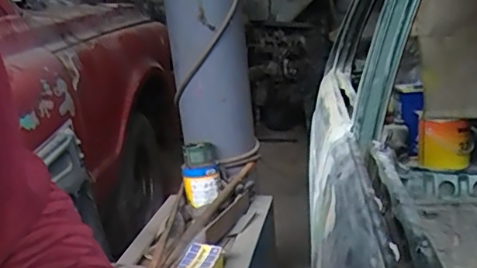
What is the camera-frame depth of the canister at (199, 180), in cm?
154.4
